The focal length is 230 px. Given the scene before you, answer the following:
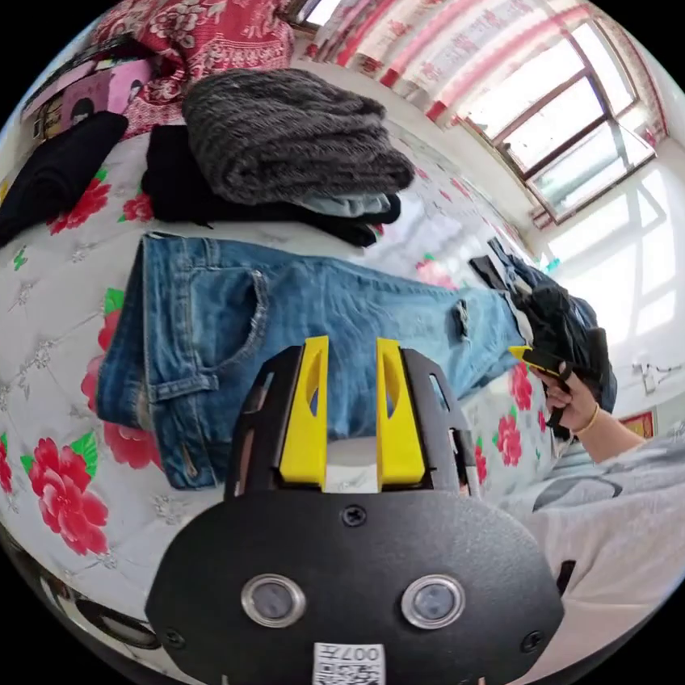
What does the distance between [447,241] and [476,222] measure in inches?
21.58

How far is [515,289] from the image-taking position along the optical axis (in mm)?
735

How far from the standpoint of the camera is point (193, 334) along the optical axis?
0.561 ft

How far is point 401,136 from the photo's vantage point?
39.34 inches

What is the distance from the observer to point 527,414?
46.1 cm

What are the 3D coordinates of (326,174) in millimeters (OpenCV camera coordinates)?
(-24, -220, 249)

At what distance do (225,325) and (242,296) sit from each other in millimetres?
35

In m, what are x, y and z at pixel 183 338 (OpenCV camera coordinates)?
(-0.134, -0.003, 0.165)

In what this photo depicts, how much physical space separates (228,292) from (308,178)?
0.175 meters

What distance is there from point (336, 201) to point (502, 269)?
82.8cm

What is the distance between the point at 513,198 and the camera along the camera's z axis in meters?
1.391

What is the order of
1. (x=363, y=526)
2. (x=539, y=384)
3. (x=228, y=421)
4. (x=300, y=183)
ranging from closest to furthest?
(x=363, y=526) < (x=228, y=421) < (x=300, y=183) < (x=539, y=384)

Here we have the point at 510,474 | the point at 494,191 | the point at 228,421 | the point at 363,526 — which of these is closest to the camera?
the point at 363,526

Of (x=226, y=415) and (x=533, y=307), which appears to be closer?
(x=226, y=415)

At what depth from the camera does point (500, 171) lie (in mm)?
1188

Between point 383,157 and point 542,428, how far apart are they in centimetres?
79.1

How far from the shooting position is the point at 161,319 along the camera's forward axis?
15.7cm

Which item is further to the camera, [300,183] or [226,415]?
[300,183]

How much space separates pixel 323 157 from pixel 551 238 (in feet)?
8.178

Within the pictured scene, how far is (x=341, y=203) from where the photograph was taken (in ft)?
1.049

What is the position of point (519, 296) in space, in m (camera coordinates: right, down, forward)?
(0.683, -0.176, 0.704)

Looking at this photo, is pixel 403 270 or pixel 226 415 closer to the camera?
pixel 226 415

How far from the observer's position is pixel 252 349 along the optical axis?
190mm
